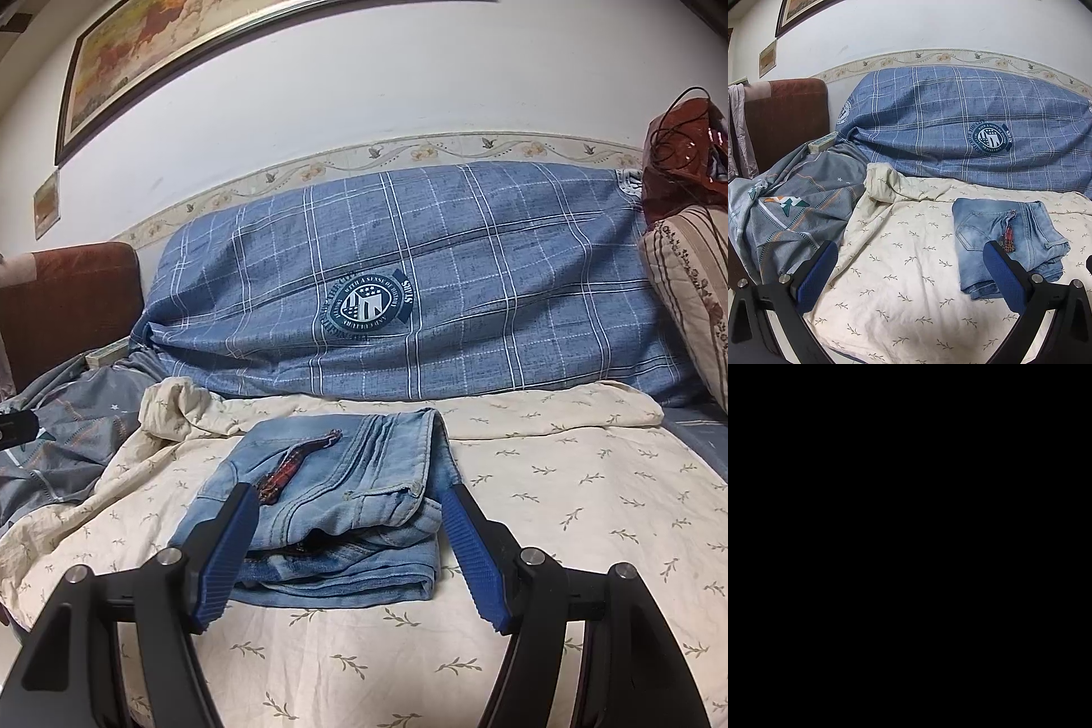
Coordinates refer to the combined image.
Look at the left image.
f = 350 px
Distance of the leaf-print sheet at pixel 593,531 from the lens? 201 millimeters
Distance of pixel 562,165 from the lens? 517 millimeters
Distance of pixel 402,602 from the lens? 193 millimeters
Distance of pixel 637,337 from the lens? 427 millimeters
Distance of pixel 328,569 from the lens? 197 millimeters
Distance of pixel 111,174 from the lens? 939 millimeters
